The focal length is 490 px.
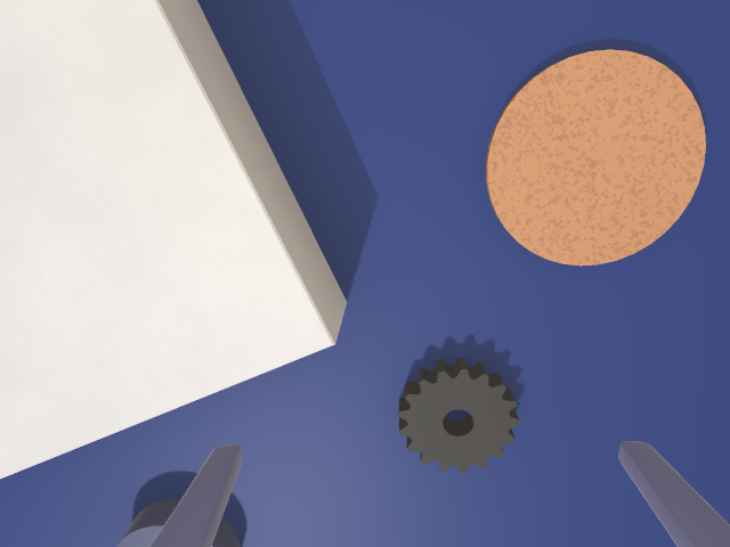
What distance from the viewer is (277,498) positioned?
26.4cm

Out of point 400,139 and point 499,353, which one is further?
point 499,353

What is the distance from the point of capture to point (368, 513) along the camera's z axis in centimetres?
26.3

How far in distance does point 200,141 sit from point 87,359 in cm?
9.8

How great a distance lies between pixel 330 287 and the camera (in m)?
0.210

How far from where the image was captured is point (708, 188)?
205mm

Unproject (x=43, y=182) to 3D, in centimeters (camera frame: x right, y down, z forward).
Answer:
(-11.2, -3.2, 17.2)

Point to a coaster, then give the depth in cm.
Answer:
(595, 157), 20.0 cm

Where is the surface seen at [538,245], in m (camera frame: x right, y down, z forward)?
(0.075, -0.012, 0.212)

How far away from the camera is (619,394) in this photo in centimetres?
23.4

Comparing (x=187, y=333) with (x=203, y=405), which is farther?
(x=203, y=405)

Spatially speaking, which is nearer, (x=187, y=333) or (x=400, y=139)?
(x=187, y=333)

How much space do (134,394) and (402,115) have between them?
156 mm

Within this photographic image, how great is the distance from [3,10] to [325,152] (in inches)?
4.57

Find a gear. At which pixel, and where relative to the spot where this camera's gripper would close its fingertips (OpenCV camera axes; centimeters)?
(467, 432), offset (3.5, 3.7, 12.7)

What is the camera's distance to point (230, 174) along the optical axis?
0.550 ft

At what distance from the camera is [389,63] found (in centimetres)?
19.8

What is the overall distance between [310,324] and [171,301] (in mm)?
52

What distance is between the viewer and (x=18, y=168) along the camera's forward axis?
17.1cm
